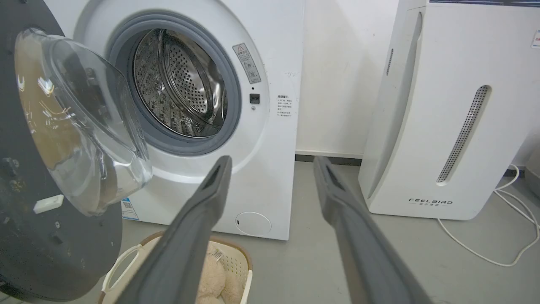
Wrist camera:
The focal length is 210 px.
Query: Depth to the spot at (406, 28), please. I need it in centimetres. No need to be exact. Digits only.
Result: 53
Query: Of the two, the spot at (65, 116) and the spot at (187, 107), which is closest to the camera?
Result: spot at (65, 116)
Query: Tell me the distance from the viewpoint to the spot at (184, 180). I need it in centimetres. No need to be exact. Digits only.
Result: 60
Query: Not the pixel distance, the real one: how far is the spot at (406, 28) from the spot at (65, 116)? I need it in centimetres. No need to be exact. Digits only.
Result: 71
